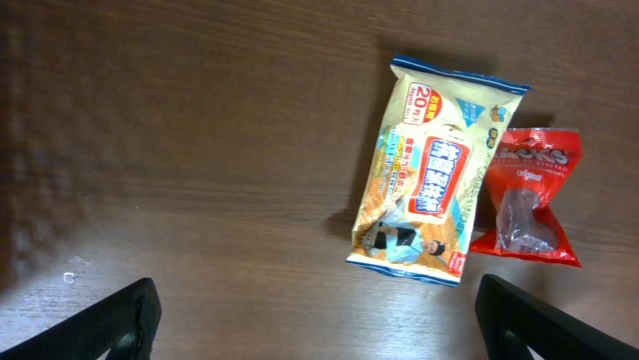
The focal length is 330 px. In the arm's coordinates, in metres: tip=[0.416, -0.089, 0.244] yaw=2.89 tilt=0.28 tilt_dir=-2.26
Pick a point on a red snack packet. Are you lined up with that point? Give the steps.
Red snack packet: pixel (537, 155)
Spot straight below the gripper: (290, 164)
Gap right in the image ~ 0.263 m
Gap up in the image ~ 0.013 m
Image right, in the arm's axes = (cos(yaw), sin(yaw)) = (cos(2.89), sin(2.89)) = (-0.969, 0.249)
Image up, in the arm's axes = (-sin(yaw), cos(yaw)) = (-0.249, -0.969)
Move = gap right * image right + gap up * image up = 0.263 * (-0.969, 0.249) + 0.013 * (-0.249, -0.969) = (-0.258, 0.053) m
Goal = tip + move = (0.416, -0.089) + (-0.258, 0.053) = (0.158, -0.036) m
Distance to move = sqrt((-0.258)**2 + 0.053**2) = 0.263 m
Lined up (within 0.02 m)? 0.263 >= 0.02, so no
